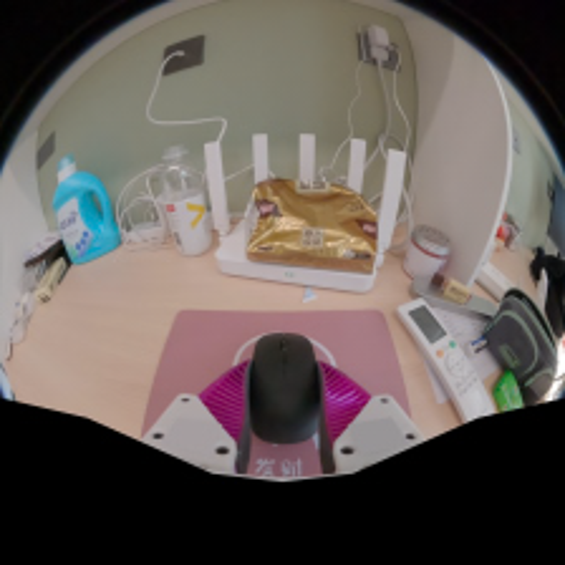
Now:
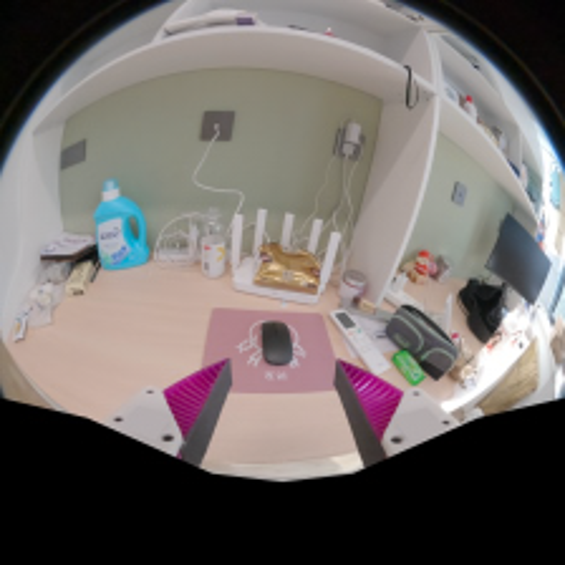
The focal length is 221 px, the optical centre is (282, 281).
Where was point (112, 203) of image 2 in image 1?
[66, 182]
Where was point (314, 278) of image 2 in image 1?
[365, 240]
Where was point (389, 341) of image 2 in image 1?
[488, 356]
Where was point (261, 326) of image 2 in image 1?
[255, 348]
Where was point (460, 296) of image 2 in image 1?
[534, 271]
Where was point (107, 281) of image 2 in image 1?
[73, 279]
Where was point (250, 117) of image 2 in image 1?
[226, 34]
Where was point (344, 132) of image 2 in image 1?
[366, 37]
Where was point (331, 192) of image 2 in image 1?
[370, 110]
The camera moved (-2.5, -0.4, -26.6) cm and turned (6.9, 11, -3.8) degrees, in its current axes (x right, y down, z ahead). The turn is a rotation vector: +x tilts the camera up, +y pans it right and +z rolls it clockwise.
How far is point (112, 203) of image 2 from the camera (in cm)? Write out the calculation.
In image 1: (66, 182)
Lens distortion: too large to triangulate
Estimated depth ≈ 43.9 cm
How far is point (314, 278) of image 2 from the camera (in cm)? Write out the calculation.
In image 1: (365, 240)
Lens distortion: small
Without the rotation = (365, 240) rotated by (-6.9, -11, 3.8) degrees = (320, 272)
Shift in x = 320 − 314 = 6 px, too small to triangulate
Estimated depth ≈ 52.0 cm
